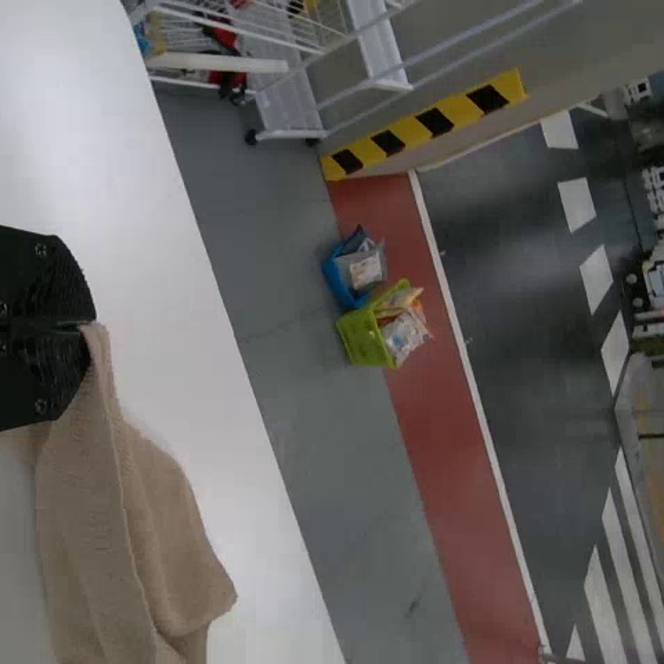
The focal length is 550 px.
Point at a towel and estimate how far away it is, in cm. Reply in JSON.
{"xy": [122, 612], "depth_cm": 34.7}
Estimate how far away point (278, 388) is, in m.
1.79
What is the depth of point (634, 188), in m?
11.07
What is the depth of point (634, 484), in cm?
581.4
